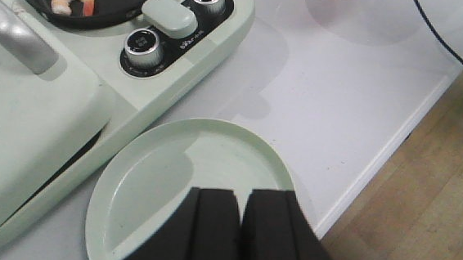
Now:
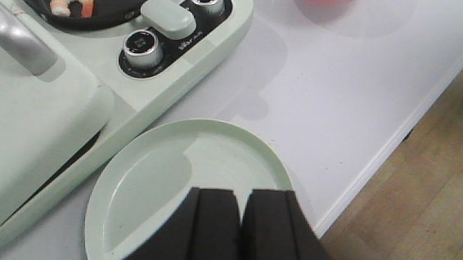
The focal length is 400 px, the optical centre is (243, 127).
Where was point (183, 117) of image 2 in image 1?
[184, 116]
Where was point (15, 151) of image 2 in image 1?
[16, 150]
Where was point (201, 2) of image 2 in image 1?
[202, 1]
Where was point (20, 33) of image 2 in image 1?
[21, 32]
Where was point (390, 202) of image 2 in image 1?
[390, 202]
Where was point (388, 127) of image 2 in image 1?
[390, 127]
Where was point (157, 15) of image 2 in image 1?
[158, 13]
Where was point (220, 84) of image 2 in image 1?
[221, 84]
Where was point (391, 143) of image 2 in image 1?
[393, 143]
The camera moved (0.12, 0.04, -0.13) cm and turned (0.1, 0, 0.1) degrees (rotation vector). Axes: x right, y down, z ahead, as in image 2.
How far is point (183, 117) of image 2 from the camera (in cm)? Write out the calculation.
Match in image 1: (184, 116)
Lens distortion: small
Corrected for the turn = (184, 116) rotated by (-0.1, 0, -0.1) degrees = (184, 117)
Disparity in x = 184 - 183 = 1 px, too small to triangulate
Depth by eye ≈ 42.1 cm
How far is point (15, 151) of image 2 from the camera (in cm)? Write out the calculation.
Match in image 1: (16, 150)
Lens distortion: small
Corrected for the turn = (16, 150) rotated by (-0.1, 0, -0.1) degrees = (16, 151)
Disparity in x = 16 - 15 = 1 px, too small to triangulate
Depth by eye ≈ 29.3 cm
